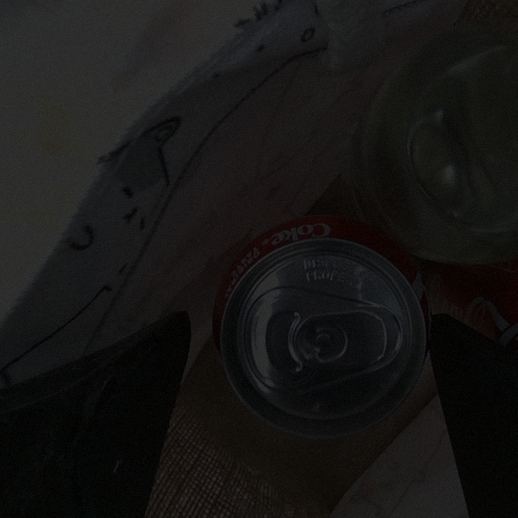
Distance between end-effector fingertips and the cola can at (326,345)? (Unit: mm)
41 millimetres
